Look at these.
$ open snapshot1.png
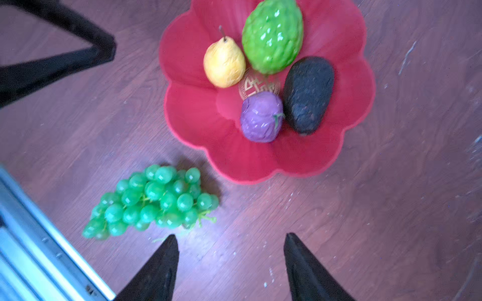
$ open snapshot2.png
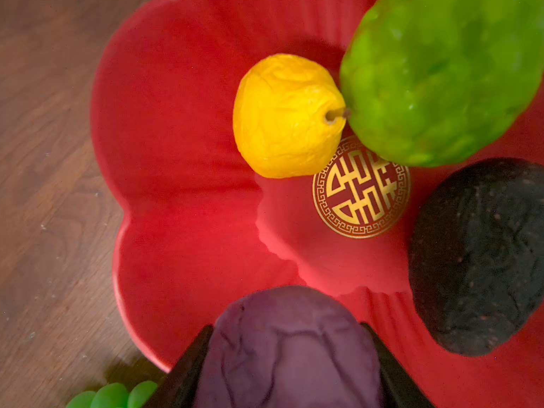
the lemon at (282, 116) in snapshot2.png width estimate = 1.9 inches
